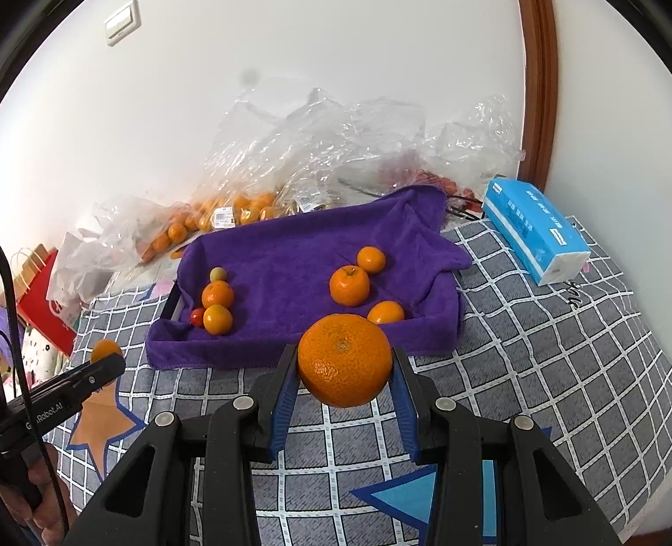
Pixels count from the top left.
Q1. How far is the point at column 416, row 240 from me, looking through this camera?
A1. around 0.305 m

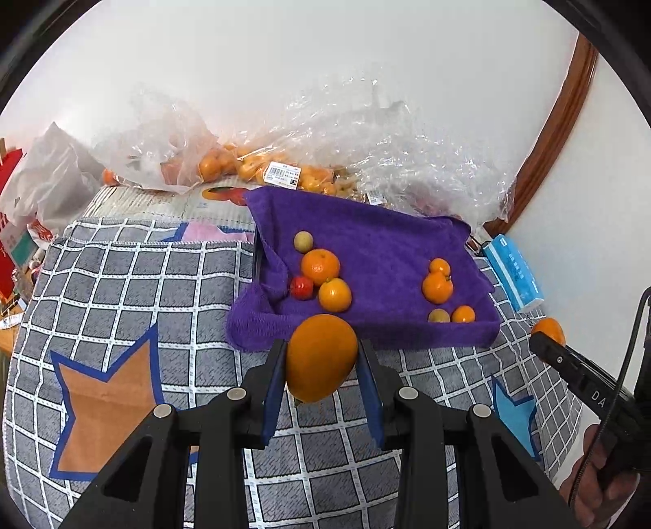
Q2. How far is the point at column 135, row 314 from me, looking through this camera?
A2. around 0.189 m

